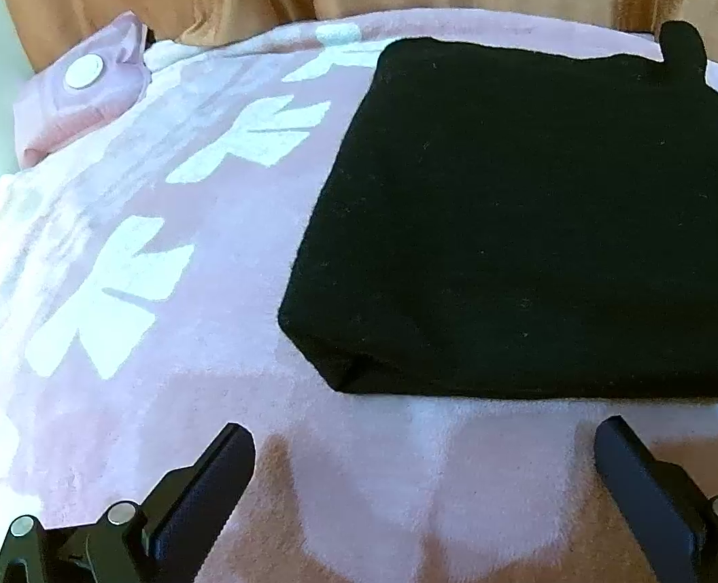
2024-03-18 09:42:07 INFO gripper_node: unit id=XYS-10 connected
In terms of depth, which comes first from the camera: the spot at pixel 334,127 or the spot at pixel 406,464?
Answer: The spot at pixel 406,464
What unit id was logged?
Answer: The logged unit id is XYS-10.
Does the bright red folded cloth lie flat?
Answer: The folded cloth lying flat is black, not bright red.
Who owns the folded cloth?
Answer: I can't tell from the photo who owns it.
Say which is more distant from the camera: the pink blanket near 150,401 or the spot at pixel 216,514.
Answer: The pink blanket near 150,401
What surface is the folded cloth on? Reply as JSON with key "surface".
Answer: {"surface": "pink patterned blanket"}
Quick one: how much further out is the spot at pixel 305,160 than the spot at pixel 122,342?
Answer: Around 2.3 inches
